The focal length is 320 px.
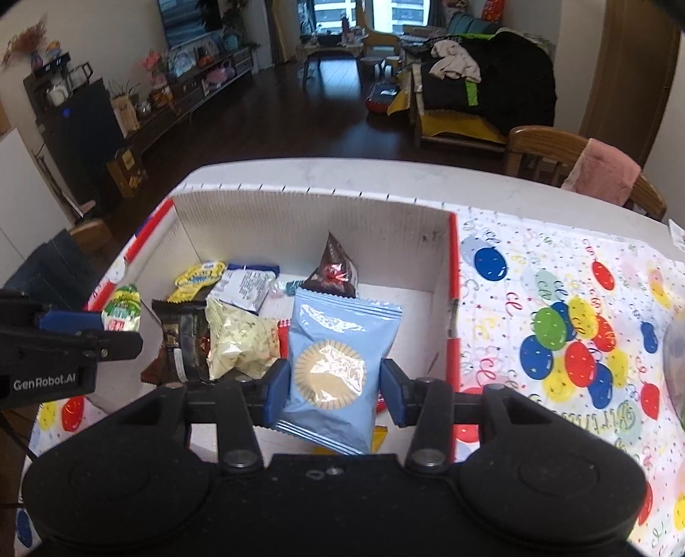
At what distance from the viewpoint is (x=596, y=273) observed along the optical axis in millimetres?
318

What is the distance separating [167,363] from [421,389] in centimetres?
20.8

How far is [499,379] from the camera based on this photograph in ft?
0.85

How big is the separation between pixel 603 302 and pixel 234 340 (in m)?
0.41

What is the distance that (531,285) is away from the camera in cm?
31.9

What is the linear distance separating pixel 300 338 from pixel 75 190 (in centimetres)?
251.2

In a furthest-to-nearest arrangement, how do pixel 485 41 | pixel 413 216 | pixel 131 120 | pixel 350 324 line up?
pixel 131 120 > pixel 485 41 > pixel 413 216 > pixel 350 324

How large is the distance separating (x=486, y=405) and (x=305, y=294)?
10.9 centimetres

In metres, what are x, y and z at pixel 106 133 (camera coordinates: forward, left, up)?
(1.575, 1.589, 1.092)

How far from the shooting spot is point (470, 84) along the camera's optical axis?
4.324 ft

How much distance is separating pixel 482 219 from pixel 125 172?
2264mm

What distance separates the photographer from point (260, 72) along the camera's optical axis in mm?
3562

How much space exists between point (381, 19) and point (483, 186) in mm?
4563

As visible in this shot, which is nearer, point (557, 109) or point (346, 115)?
point (557, 109)

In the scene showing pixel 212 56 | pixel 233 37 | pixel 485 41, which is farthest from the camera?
pixel 233 37

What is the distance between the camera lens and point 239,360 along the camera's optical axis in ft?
0.79

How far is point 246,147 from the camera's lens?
2.09 m

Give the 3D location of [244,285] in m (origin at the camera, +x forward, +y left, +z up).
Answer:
(0.318, 0.094, 0.007)

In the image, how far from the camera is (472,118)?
1529 millimetres

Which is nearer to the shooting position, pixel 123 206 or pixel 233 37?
pixel 123 206

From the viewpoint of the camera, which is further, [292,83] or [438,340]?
[292,83]

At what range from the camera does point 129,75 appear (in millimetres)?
1873

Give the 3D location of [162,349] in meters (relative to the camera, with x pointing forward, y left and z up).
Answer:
(0.243, 0.150, -0.050)
